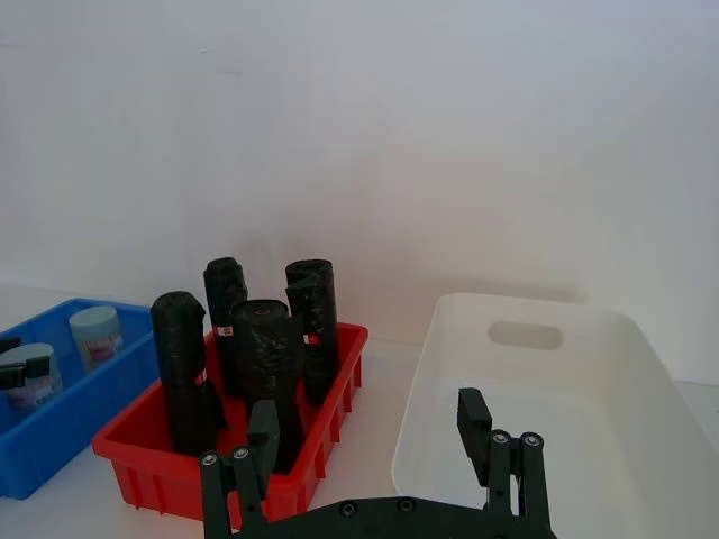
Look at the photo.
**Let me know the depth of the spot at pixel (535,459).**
around 13.1 cm

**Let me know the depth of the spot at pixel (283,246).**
around 61.7 cm

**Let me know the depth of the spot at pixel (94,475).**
around 40.2 cm

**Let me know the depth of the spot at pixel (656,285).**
around 49.5 cm

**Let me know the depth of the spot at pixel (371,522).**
around 10.4 cm

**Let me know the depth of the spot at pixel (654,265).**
around 48.8 cm

